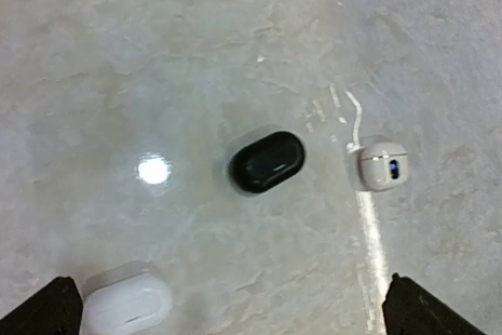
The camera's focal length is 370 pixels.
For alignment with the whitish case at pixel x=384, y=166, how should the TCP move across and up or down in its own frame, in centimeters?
right 14.4, down 9.3
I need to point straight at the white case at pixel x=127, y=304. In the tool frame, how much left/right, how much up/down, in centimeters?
left 7.2, down 13.0
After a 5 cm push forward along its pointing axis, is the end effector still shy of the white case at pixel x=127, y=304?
yes
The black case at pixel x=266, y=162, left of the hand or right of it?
right
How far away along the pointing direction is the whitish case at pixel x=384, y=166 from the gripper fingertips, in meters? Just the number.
0.210
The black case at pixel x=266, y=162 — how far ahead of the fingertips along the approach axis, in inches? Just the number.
7.3
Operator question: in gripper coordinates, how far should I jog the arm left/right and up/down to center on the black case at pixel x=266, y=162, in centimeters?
right 2.8, down 6.9
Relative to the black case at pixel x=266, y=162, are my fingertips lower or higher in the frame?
lower
